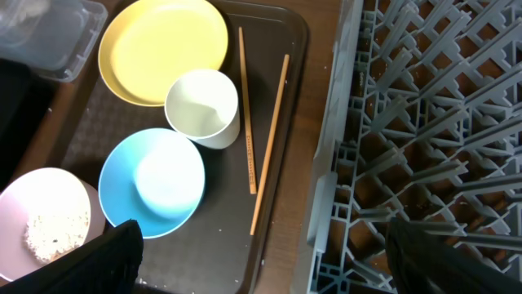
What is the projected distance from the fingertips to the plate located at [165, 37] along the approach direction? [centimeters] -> Roughly 34.9cm.
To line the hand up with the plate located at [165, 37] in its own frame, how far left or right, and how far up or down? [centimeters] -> Left 13.9cm and up 5.6cm.
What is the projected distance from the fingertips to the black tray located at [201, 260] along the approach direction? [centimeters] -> Roughly 15.1cm.
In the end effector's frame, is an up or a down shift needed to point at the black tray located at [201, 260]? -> Down.
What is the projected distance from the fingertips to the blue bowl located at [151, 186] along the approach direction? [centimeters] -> Roughly 20.8cm.
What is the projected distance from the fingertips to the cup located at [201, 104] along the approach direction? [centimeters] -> Roughly 25.0cm.
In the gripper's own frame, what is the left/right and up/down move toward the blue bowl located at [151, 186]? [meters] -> Left 0.136m and down 0.113m.
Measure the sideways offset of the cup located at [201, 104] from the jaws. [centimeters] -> Left 7.2cm.
